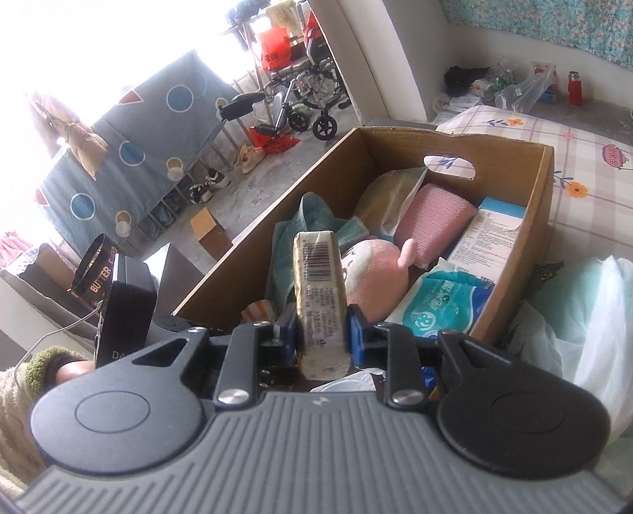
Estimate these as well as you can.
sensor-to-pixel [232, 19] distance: 1.6m.
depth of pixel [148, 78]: 1.7m.
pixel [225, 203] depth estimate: 1.9m.
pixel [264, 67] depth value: 1.8m.
